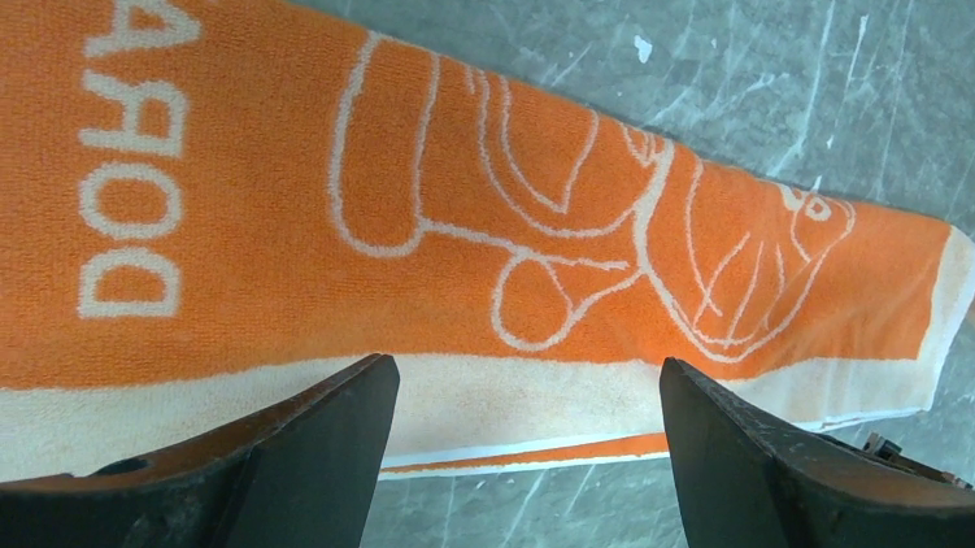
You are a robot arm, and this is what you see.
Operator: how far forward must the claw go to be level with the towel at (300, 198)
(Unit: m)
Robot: 0.070 metres.
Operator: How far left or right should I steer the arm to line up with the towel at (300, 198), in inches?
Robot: 3.2 inches to the left.
